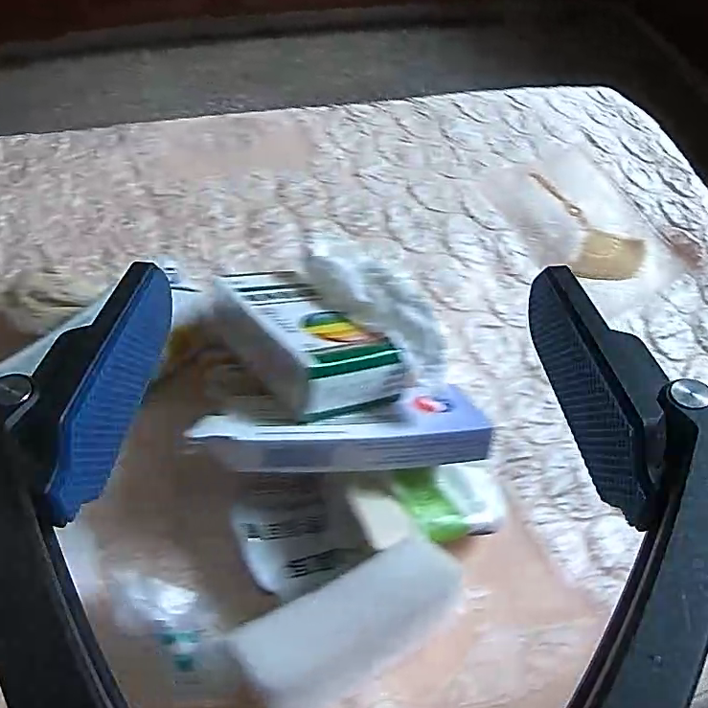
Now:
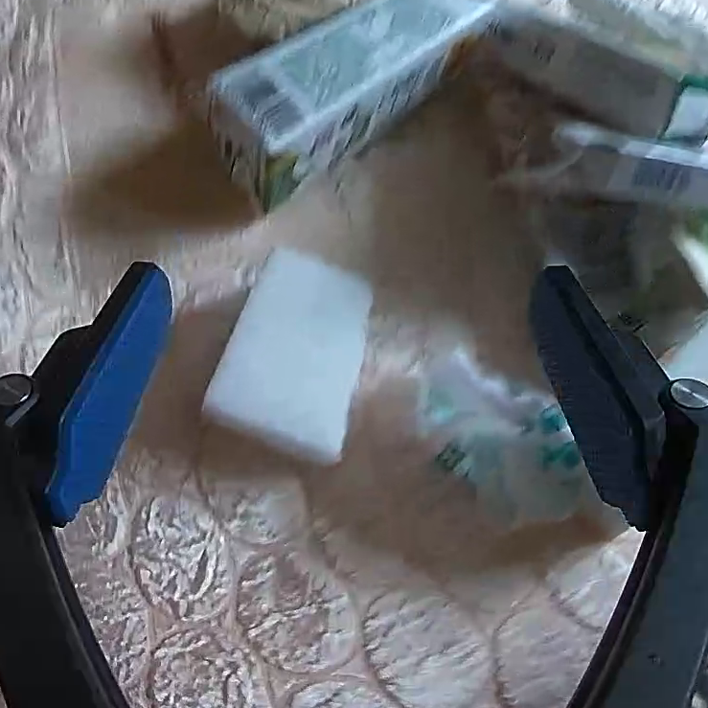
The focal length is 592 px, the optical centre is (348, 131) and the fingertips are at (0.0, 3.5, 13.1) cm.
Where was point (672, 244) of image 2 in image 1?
[346, 501]
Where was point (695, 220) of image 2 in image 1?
[377, 476]
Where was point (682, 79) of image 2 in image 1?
[320, 364]
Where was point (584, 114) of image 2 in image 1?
[266, 392]
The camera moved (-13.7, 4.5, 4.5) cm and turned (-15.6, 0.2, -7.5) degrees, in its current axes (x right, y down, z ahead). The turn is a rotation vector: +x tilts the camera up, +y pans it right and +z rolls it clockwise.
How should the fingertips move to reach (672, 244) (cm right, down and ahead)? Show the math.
Same point in image 1: (346, 501)
Lens distortion: too large to triangulate
Depth by eye ≈ 19.3 cm
Right of the camera ≈ 12.0 cm
Down from the camera ≈ 4.2 cm
From the fingertips = (right, down, depth) − fingertips = (12.0, 4.2, 19.3) − (0.0, 3.5, 13.1) = (12.0, 0.7, 6.2) cm
Between the fingers? no
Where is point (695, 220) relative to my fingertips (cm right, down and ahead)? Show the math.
Same point in image 1: (377, 476)
Lens distortion: too large to triangulate
Depth by eye ≈ 19.6 cm
Right of the camera ≈ 13.2 cm
Down from the camera ≈ 3.4 cm
From the fingertips = (right, down, depth) − fingertips = (13.2, 3.4, 19.6) − (0.0, 3.5, 13.1) = (13.2, -0.1, 6.5) cm
Between the fingers? no
